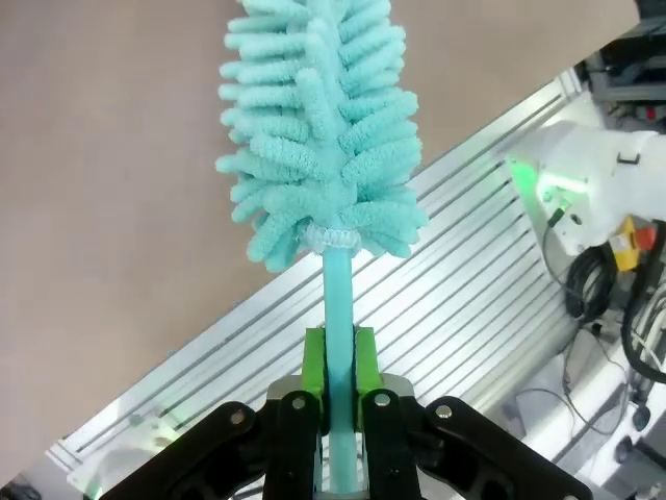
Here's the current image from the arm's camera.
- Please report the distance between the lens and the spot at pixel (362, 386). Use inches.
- Approx. 4.5 in.
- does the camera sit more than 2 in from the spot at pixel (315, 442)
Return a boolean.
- True
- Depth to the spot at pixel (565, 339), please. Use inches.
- Approx. 24.8 in.
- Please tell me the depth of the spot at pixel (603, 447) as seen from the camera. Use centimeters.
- Approx. 62.8 cm.
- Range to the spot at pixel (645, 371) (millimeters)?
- Approx. 430 mm.
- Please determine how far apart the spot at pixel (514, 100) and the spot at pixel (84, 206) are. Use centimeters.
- Approx. 38.4 cm.
